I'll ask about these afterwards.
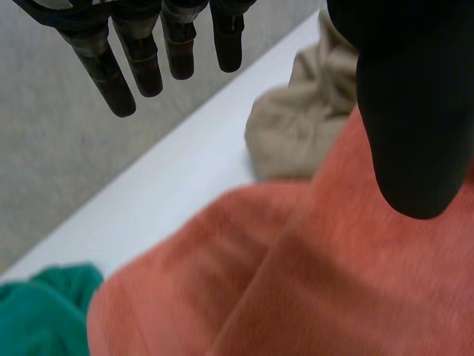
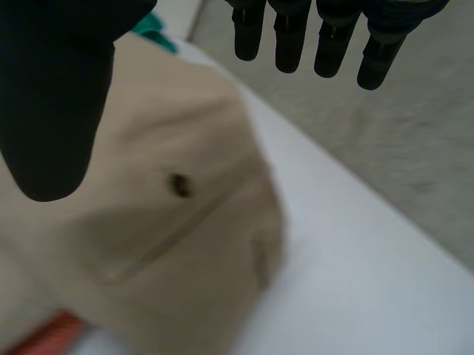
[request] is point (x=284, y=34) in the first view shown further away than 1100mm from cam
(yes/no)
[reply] No.
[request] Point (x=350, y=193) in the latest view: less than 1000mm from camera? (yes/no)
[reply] Yes.
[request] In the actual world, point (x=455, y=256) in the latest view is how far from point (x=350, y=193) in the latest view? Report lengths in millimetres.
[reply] Going straight from point (x=455, y=256) in the latest view to point (x=350, y=193) in the latest view covers 232mm.
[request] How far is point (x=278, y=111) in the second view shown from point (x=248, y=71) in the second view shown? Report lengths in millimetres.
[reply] In the real scene, point (x=278, y=111) in the second view shown and point (x=248, y=71) in the second view shown are separated by 154mm, point to point.
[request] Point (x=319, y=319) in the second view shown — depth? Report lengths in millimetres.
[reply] Relative to the camera, point (x=319, y=319) in the second view shown sits at a depth of 329mm.
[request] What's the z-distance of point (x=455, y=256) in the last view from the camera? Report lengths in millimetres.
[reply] By my estimate, point (x=455, y=256) in the last view is 563mm from the camera.
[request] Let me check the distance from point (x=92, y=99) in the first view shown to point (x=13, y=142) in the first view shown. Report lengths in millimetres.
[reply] In the real scene, point (x=92, y=99) in the first view shown and point (x=13, y=142) in the first view shown are separated by 157mm, point to point.
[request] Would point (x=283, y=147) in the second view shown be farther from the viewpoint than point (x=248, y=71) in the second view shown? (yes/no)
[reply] No.
